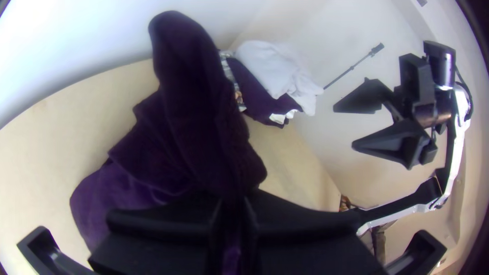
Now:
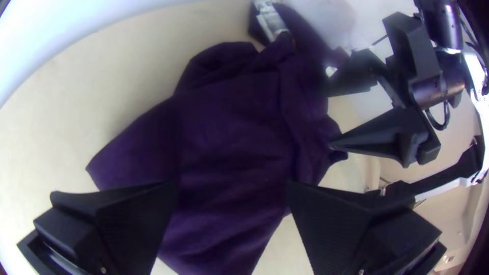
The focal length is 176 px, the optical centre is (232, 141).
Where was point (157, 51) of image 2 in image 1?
[125, 106]
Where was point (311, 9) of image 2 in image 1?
[258, 63]
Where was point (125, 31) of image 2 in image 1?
[102, 84]
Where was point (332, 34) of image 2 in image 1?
[275, 85]
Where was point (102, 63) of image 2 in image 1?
[83, 112]
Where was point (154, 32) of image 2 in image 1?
[124, 87]
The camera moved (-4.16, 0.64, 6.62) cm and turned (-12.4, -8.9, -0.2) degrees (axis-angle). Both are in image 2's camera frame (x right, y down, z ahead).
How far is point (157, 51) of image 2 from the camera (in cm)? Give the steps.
In image 1: (125, 106)
Lens distortion: too large to triangulate
Depth by eye ≈ 21.9 cm
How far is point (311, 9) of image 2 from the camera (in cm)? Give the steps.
In image 1: (258, 63)
Lens distortion: too large to triangulate
Depth by eye ≈ 25.0 cm
